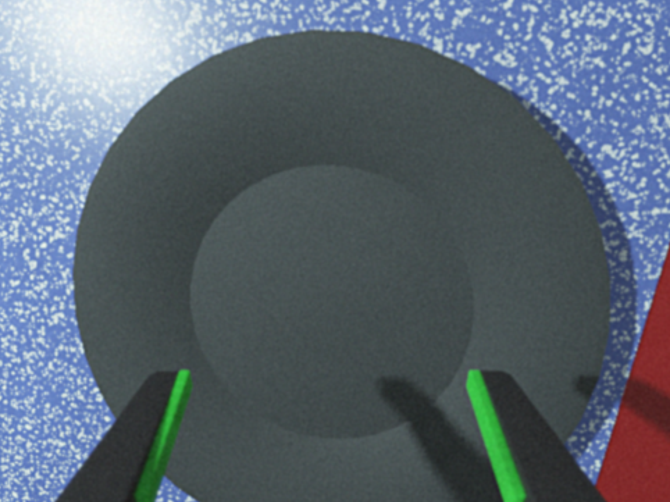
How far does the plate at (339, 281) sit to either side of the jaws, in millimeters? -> Should be 3 mm to the right.
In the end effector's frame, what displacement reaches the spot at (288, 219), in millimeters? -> The fingertips need to go 14 mm to the left, 11 mm up and 65 mm forward.
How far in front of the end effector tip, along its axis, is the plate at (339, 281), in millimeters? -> Estimated 57 mm.
